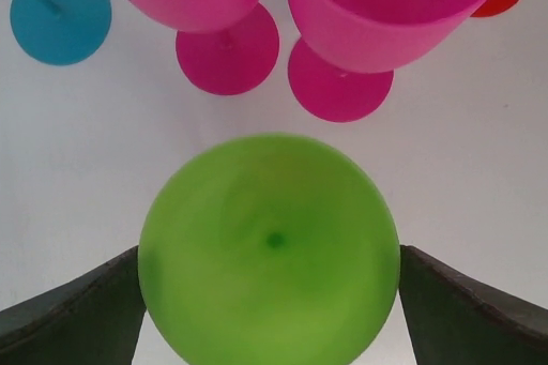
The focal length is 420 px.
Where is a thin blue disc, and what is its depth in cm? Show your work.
Location: (62, 39)
Edge pixels: (11, 14), (110, 14)
Size in the image = 110 − 11 = 99 px
Actual size ≈ 7.4 cm
Distance = focal length × actual size / size in the image = 420 × 7.4 / 99 = 31.4 cm
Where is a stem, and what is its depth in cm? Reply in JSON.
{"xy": [47, 1], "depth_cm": 28.2}
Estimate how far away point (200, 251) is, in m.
0.123
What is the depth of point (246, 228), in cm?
12.1
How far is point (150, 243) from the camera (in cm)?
12.9
